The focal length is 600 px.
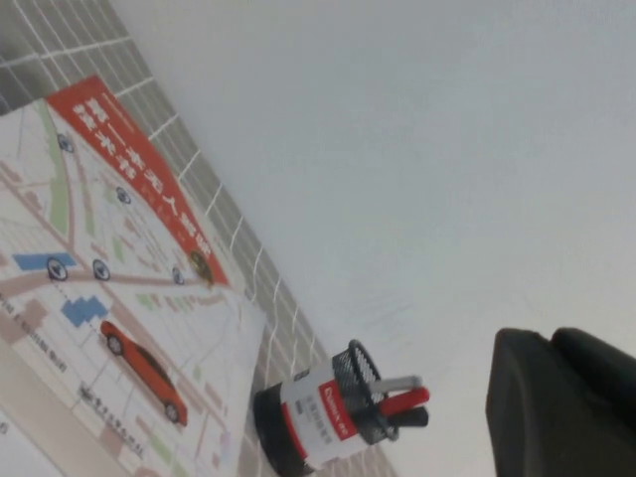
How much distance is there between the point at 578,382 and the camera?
9.2cm

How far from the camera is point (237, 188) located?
75.6 centimetres

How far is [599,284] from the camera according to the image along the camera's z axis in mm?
793

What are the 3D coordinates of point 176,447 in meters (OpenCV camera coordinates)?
(-0.054, 0.081, 0.243)

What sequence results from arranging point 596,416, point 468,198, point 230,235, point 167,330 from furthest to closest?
point 468,198
point 230,235
point 167,330
point 596,416

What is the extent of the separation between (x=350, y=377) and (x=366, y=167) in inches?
12.92

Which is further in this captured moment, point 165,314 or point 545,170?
point 545,170

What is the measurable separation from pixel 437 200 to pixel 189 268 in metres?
0.481

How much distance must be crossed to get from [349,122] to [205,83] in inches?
6.93

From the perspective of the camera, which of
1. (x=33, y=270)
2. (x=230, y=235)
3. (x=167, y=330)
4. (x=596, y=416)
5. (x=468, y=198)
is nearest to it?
(x=596, y=416)

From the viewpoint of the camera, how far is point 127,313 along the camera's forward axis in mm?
258

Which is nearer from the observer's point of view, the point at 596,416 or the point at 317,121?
the point at 596,416

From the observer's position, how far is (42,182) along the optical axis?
0.250 meters

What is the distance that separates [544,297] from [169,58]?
1.844 ft

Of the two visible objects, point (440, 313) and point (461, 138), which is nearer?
point (461, 138)

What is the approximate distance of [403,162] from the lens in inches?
29.15

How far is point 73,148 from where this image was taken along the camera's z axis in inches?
11.44

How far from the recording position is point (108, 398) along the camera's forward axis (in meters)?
0.218

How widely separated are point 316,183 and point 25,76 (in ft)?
1.305

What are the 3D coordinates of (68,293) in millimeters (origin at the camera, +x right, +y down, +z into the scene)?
(-91, 18, 227)

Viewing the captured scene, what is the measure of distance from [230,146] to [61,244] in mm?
514

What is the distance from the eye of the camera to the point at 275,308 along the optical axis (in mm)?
699

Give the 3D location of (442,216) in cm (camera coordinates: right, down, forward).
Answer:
(16.6, -3.9, 76.6)
